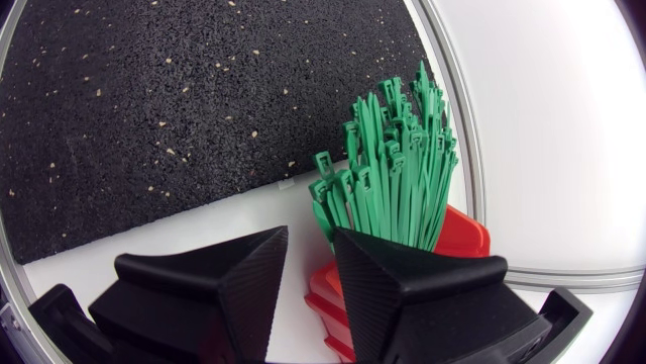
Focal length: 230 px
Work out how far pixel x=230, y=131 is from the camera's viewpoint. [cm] 15.9 cm.
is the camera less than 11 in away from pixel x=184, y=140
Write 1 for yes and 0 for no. 1
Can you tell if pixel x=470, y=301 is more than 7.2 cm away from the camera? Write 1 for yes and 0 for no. 0
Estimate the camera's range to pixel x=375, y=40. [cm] 25.6 cm.
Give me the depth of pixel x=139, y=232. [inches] 4.9 in.
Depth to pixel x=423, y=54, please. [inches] 12.8 in.
